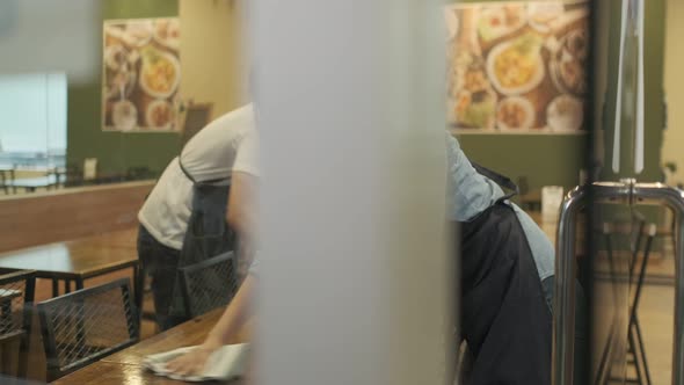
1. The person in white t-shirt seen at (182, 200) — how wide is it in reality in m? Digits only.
0.45
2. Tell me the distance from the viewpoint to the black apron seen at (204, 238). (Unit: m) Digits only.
4.55
